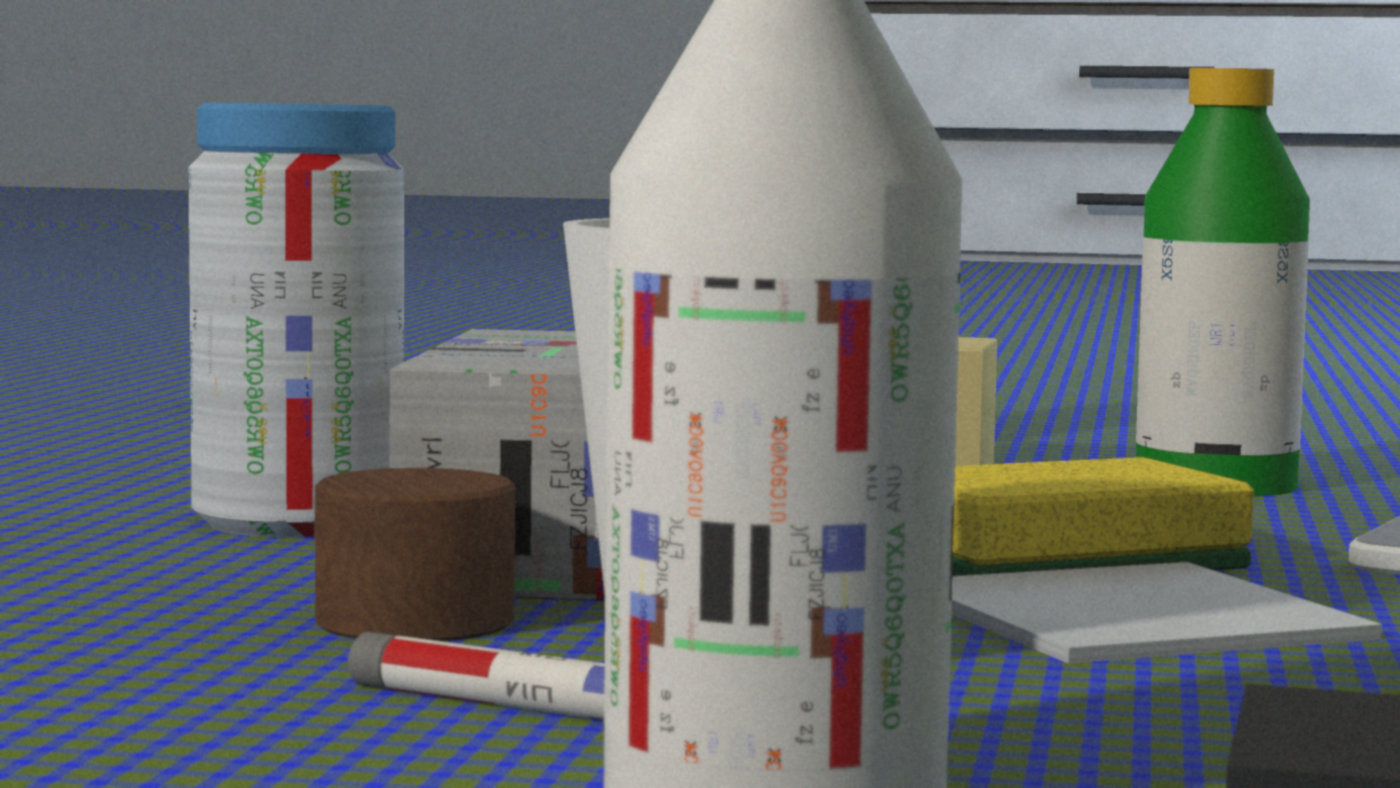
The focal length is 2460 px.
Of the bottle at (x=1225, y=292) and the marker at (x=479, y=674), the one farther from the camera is the bottle.
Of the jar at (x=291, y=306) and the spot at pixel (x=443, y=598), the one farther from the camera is the jar at (x=291, y=306).
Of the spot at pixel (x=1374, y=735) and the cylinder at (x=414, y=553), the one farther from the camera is the cylinder at (x=414, y=553).
